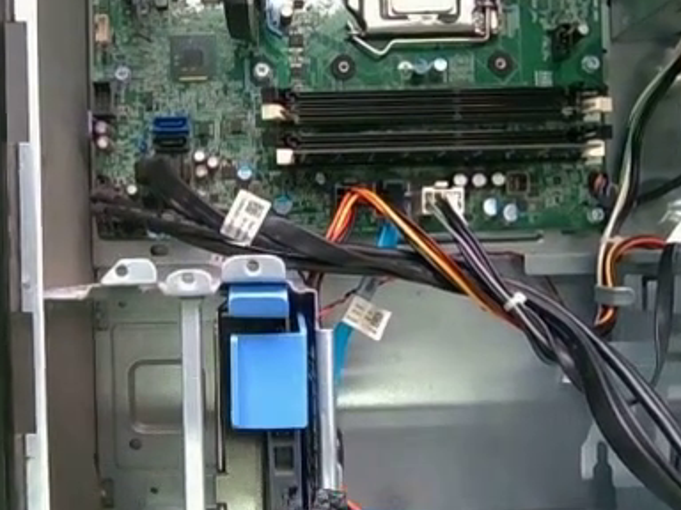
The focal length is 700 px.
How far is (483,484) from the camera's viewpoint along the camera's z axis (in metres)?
0.358

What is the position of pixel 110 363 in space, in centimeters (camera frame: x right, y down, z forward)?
(-11.3, 5.4, 33.4)

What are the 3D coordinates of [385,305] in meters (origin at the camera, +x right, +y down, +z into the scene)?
(0.022, 0.025, 0.354)

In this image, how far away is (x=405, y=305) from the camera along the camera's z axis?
1.163ft

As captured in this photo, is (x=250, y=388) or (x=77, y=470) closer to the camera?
(x=250, y=388)

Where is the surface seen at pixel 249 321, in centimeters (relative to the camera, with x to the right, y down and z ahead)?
(-2.6, 1.9, 19.4)

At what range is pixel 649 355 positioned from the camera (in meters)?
0.299

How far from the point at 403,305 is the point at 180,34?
0.170m

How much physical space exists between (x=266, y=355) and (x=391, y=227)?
12.3 centimetres

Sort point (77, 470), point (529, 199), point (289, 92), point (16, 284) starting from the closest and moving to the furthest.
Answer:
1. point (16, 284)
2. point (77, 470)
3. point (289, 92)
4. point (529, 199)

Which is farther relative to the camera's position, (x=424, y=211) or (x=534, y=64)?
(x=534, y=64)

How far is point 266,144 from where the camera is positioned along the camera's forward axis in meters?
0.321

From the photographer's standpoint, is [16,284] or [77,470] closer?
[16,284]

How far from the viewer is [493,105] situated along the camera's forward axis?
33.7 centimetres

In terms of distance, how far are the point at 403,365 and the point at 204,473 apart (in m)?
0.177

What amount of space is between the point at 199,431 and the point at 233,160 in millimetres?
167

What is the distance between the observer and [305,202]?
1.089 ft

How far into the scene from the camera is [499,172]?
0.341m

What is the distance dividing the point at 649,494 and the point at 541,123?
0.176 m

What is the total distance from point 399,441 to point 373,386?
1.20 inches

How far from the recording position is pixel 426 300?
1.167 feet

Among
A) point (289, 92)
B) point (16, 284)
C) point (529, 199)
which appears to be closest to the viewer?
point (16, 284)

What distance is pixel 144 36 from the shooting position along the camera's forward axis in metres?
0.325
